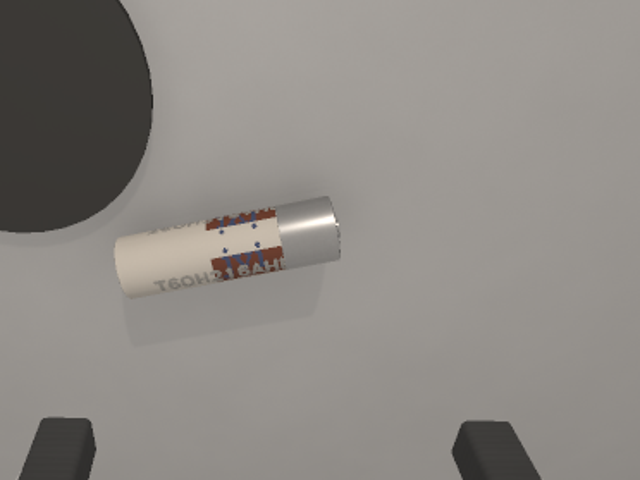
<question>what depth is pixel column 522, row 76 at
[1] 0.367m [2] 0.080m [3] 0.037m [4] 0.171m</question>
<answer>4</answer>
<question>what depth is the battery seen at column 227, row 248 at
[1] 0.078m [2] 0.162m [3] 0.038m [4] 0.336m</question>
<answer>2</answer>
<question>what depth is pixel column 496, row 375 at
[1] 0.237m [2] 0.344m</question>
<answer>1</answer>
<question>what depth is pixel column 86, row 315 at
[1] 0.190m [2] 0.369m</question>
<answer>1</answer>
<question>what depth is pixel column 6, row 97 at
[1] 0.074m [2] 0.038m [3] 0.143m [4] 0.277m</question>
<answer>3</answer>
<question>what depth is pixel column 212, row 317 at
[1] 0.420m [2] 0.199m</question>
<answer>2</answer>
